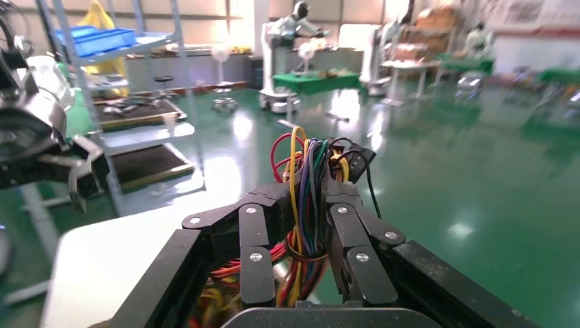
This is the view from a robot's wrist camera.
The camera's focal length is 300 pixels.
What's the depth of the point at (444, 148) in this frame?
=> about 3.49m
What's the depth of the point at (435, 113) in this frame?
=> about 4.75m
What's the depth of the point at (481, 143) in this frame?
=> about 3.63m
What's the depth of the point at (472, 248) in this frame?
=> about 1.98m
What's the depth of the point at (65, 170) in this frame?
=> about 0.28m
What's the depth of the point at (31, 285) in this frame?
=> about 1.52m
